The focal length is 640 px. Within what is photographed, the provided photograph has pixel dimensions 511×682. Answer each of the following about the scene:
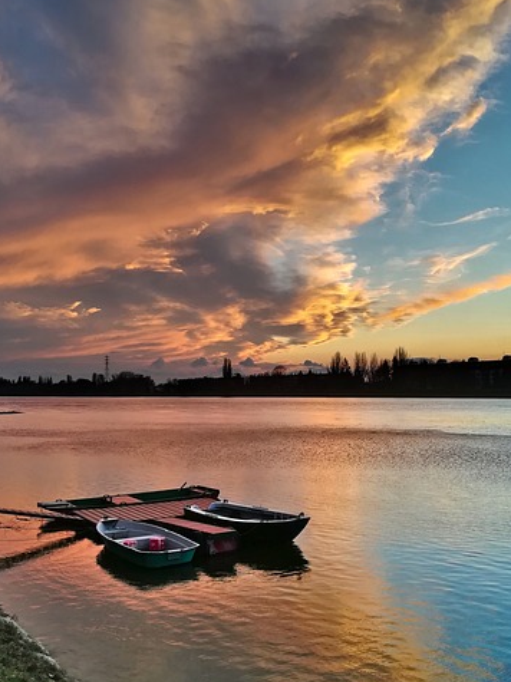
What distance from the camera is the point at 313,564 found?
23.2m

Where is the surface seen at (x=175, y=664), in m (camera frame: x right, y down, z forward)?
(-1.80, 7.32, 14.28)

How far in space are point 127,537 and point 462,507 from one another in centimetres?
1799

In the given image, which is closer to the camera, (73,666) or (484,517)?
(73,666)

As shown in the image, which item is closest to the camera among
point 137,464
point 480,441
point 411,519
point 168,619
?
point 168,619

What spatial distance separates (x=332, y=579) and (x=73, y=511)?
50.6 feet

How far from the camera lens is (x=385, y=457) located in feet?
196

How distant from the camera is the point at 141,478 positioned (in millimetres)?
46963

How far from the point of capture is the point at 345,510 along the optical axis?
111ft

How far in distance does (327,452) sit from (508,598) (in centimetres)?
4579

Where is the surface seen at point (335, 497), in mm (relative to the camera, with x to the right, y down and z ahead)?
(4737, 9375, 37646)

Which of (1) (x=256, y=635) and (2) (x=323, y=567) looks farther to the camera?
(2) (x=323, y=567)

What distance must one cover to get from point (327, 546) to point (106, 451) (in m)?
45.7

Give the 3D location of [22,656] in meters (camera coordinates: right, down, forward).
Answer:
(-4.63, 6.30, 12.64)

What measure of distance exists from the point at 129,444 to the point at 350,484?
40.1m

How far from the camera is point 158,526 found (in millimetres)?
28130

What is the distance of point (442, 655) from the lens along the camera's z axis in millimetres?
14782

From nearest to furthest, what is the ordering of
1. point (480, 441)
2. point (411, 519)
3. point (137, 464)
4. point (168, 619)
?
1. point (168, 619)
2. point (411, 519)
3. point (137, 464)
4. point (480, 441)

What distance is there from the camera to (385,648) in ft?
49.9

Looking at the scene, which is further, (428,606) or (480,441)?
(480,441)

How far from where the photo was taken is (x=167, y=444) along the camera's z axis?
7630 cm

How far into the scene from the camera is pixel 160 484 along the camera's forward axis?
44.0 m

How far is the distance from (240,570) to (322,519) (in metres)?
9.32
